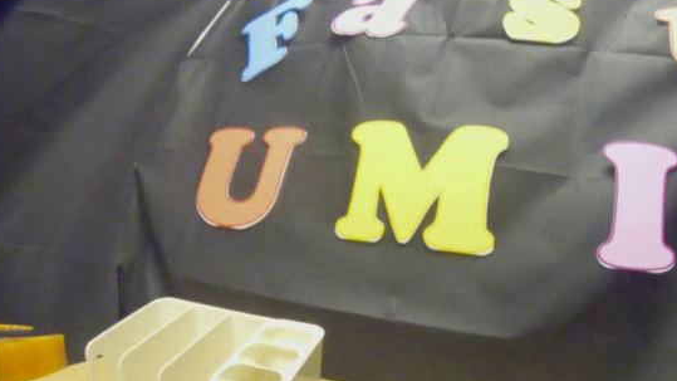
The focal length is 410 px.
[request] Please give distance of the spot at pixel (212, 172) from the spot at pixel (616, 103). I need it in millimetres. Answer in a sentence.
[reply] The vector from the spot at pixel (212, 172) to the spot at pixel (616, 103) has a length of 1042 mm.
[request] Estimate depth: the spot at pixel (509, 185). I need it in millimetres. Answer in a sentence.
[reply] The camera is separated from the spot at pixel (509, 185) by 809 mm.
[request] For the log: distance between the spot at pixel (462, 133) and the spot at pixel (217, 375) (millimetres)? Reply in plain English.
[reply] Straight-line distance, the spot at pixel (462, 133) to the spot at pixel (217, 375): 723 mm.
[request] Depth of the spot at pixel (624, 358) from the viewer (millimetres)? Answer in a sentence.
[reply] Looking through the camera, the spot at pixel (624, 358) is about 601 mm away.
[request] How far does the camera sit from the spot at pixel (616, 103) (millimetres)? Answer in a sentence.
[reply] In this image, the depth of the spot at pixel (616, 103) is roughly 772 mm.
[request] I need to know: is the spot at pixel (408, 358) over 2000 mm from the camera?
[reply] no
